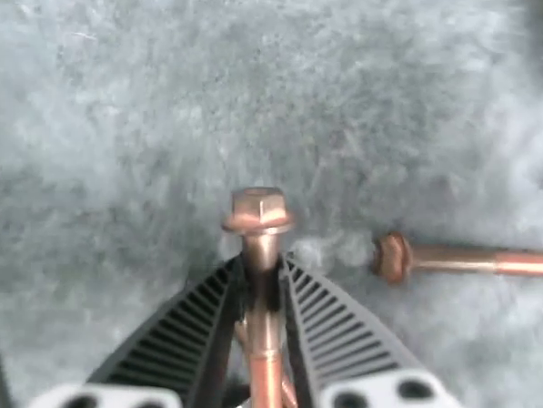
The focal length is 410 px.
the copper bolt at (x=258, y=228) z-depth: 119 millimetres
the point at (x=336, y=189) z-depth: 154 millimetres
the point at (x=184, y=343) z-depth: 91 millimetres
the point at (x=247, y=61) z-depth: 151 millimetres
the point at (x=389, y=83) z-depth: 153 millimetres
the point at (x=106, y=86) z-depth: 150 millimetres
